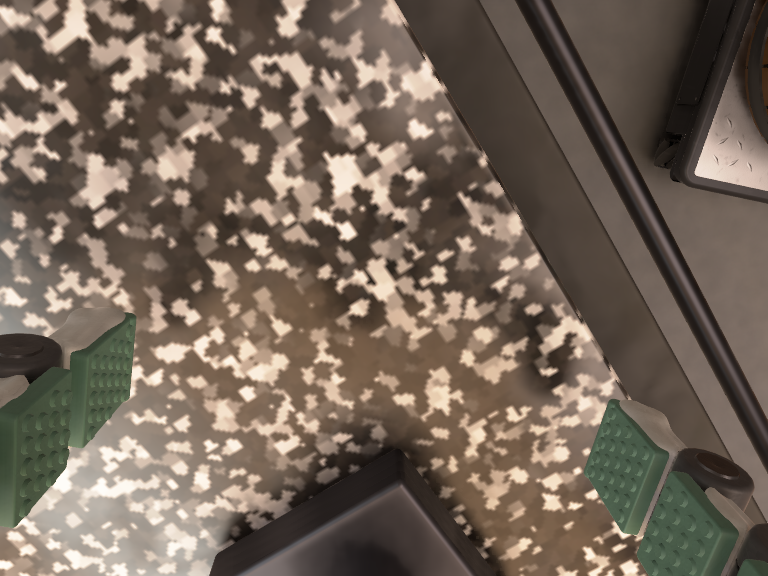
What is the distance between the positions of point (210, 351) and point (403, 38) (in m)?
0.10

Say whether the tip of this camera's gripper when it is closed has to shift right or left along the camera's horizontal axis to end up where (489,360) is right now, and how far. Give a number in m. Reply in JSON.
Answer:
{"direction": "right", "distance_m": 0.033}

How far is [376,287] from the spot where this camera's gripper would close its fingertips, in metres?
0.03

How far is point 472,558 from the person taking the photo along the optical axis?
17.7 centimetres

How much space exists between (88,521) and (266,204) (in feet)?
0.38

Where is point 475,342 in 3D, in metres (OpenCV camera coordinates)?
(0.026, 0.015, 0.168)

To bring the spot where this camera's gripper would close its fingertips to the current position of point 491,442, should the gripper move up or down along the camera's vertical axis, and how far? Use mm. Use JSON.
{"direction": "down", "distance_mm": 20}

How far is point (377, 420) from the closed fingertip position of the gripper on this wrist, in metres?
0.03

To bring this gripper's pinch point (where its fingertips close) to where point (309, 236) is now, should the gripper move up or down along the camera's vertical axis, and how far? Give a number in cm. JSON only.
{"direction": "up", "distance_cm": 4.1}

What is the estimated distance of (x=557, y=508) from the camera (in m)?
0.19

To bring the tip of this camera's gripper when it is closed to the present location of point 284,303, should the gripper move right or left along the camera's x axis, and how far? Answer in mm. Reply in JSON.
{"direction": "left", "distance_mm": 25}

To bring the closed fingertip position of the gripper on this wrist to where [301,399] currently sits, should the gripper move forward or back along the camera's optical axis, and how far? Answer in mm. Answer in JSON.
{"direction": "forward", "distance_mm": 25}

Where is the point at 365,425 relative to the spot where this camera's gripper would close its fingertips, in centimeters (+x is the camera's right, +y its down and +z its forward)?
(-0.3, 1.4, 2.8)

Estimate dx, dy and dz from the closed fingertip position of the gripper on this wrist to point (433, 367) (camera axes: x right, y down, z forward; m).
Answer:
(0.017, -0.004, 0.023)

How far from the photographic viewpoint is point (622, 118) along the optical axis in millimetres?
1047

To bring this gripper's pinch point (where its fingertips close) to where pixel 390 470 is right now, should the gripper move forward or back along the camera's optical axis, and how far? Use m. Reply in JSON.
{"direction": "forward", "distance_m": 0.020}

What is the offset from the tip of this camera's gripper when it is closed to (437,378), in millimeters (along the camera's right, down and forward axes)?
(18, -1, 24)

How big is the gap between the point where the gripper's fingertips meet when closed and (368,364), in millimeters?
22

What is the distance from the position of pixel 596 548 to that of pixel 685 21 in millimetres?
1066

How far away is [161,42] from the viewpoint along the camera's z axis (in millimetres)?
142
